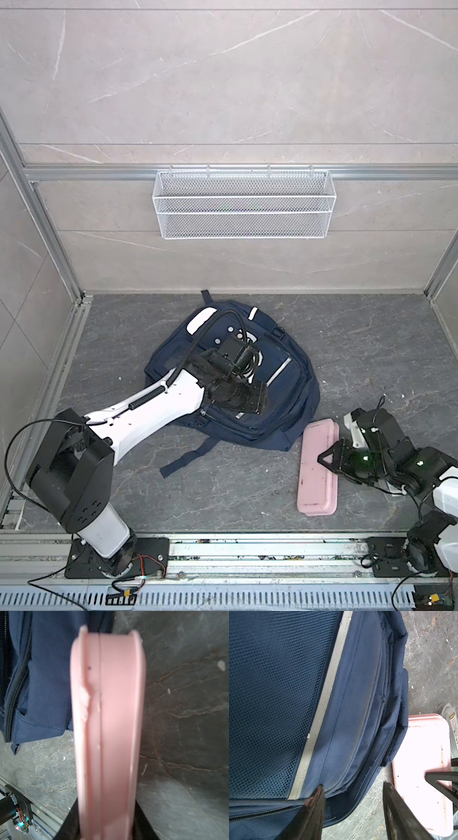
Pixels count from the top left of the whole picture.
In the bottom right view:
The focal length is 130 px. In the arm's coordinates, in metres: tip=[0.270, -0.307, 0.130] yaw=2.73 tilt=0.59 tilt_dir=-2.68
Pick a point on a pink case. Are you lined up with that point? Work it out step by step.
Pink case: at (424, 750)
Where the gripper would land: (335, 769)
Offset right in the picture ~ 0.146 m
Offset up in the picture ~ 0.005 m
Picture right, in the arm's axes = (cos(yaw), sin(yaw)) = (cos(2.73), sin(2.73)) = (-0.916, 0.400)
Picture up, in the arm's axes = (-sin(yaw), cos(yaw)) = (-0.400, -0.916)
Move = offset right * picture right + offset up * picture up = 0.146 * (-0.916, 0.400) + 0.005 * (-0.400, -0.916) = (-0.136, 0.054) m
New position = tip + move = (0.270, -0.307) + (-0.136, 0.054) = (0.134, -0.253) m
Length of the move = sqrt((-0.136)**2 + 0.054**2) = 0.146 m
Lined up (within 0.02 m)? 0.146 >= 0.02, so no
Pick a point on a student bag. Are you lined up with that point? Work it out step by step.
Student bag: at (251, 700)
Where the gripper would land: (335, 769)
Offset right in the picture ~ -0.069 m
Offset up in the picture ~ 0.065 m
Picture right, in the arm's axes = (cos(yaw), sin(yaw)) = (cos(2.73), sin(2.73)) = (-0.916, 0.400)
Picture up, in the arm's axes = (-sin(yaw), cos(yaw)) = (-0.400, -0.916)
Move = offset right * picture right + offset up * picture up = -0.069 * (-0.916, 0.400) + 0.065 * (-0.400, -0.916) = (0.037, -0.087) m
New position = tip + move = (0.270, -0.307) + (0.037, -0.087) = (0.307, -0.394) m
Length of the move = sqrt(0.037**2 + (-0.087)**2) = 0.095 m
Lined up (within 0.02 m)? 0.095 >= 0.02, so no
